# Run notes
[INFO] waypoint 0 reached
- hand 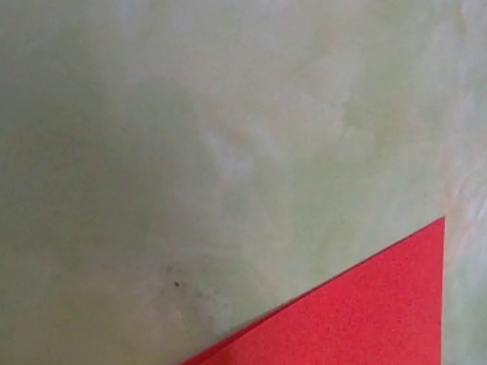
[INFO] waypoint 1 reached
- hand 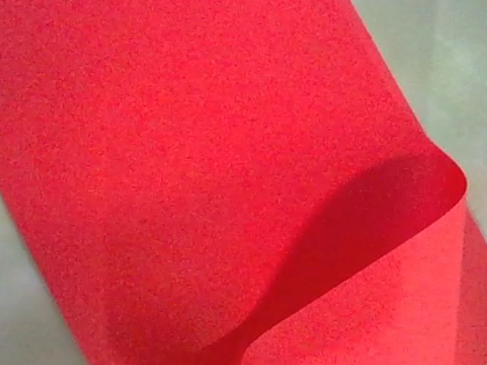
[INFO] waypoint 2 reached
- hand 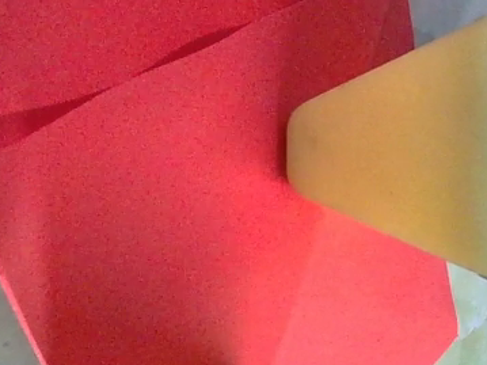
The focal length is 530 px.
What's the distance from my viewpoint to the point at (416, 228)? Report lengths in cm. approx. 7.4 centimetres
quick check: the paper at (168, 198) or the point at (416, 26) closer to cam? the paper at (168, 198)
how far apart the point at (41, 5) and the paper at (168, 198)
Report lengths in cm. approx. 3.1 centimetres
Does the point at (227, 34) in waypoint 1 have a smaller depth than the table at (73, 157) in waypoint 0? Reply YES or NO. NO
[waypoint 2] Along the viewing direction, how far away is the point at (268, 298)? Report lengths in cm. approx. 9.7 centimetres
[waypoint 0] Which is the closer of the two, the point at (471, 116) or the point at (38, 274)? the point at (38, 274)
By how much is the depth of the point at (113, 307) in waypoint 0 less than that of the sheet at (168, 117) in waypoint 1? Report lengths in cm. 4.2 centimetres
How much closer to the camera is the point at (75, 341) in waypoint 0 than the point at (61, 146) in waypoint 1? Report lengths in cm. 3.7 centimetres
